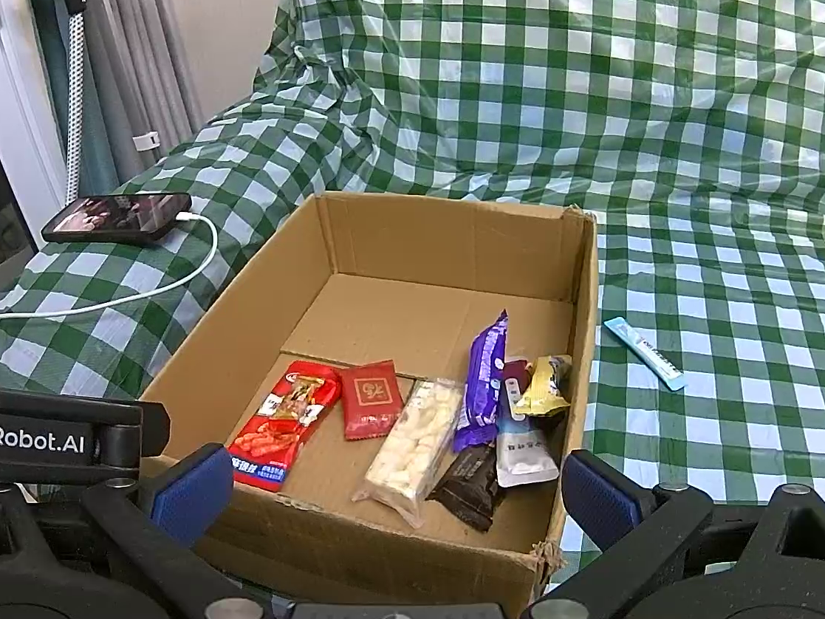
In the camera image, is it false that the blue stick sachet at (644, 353) isn't on the small red packet at (371, 401)'s left?
A. yes
B. no
Answer: B
After an up-down flip of the picture, where would the blue stick sachet at (644, 353) sit relative to the dark chocolate bar at (470, 486): right or left?
A. right
B. left
Answer: A
With x counting up from the image's left edge, would assigning the red chilli-strip packet at (282, 419)'s x to the white sachet at (522, 453) by mistake give an x that is too large or too small?
A. too small
B. too large
Answer: A
Cropping away the lower part of the picture bit by bit, which of the white sachet at (522, 453) or the phone at (120, 216) is the last to remain?
A. the phone
B. the white sachet
Answer: A
Sharing only one half of the picture, left or right, which half would mostly show the yellow sweet at (544, 386)?
A. right
B. left
Answer: A
Does moving the phone at (120, 216) a short way to the right in the image take it farther from the white sachet at (522, 453)?
A. yes
B. no
Answer: B
